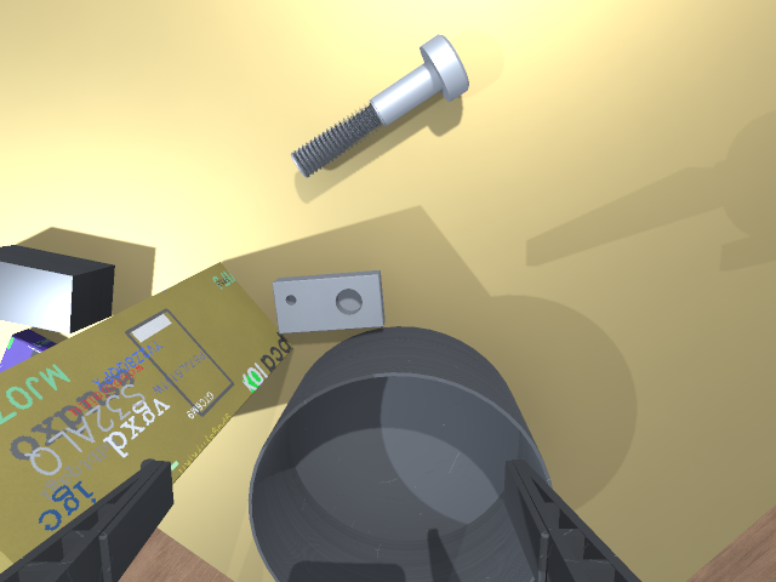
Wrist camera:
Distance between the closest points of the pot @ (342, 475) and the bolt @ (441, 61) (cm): 9.4 cm
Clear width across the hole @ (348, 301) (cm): 1.5 cm
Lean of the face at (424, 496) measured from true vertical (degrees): 90 degrees
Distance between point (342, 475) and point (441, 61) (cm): 24.8 cm
